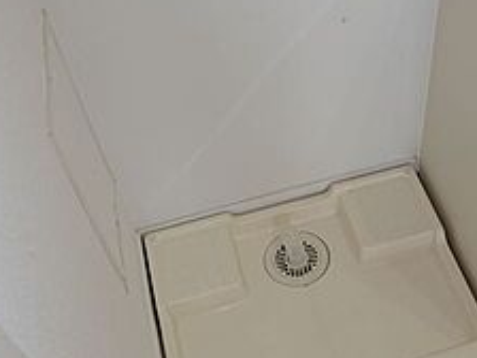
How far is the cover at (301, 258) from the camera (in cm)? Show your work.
Edge pixels: (263, 258), (330, 258)
Real size ≈ 14.9 cm
Size in pixels = 330 - 263 = 67 px
Focal length ≈ 680 px
Distance from the camera = focal length * real size / size in pixels = 680 * 14.9 / 67 = 151.2 cm
